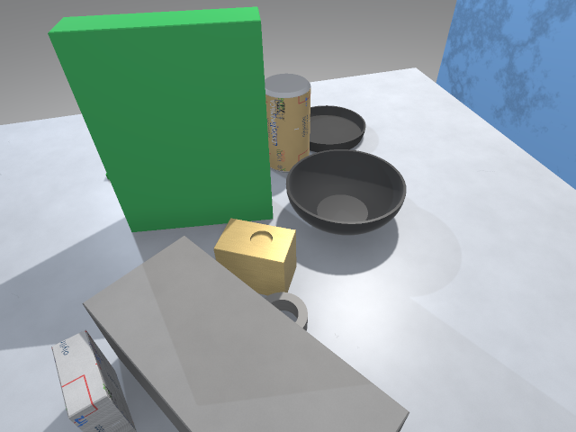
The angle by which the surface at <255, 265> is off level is 90 deg.
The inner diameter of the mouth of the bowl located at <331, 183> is 136 mm.
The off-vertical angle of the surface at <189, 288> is 90 deg.
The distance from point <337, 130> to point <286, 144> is 148 mm.
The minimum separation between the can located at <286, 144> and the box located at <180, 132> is 56 mm.
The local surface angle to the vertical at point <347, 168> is 35 deg.
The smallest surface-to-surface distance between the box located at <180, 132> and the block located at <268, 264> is 53 mm.
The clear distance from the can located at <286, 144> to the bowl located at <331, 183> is 33 mm.
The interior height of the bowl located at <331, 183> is 46 mm.
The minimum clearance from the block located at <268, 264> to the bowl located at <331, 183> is 36 mm.
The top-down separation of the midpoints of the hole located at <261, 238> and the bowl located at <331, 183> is 138 mm.
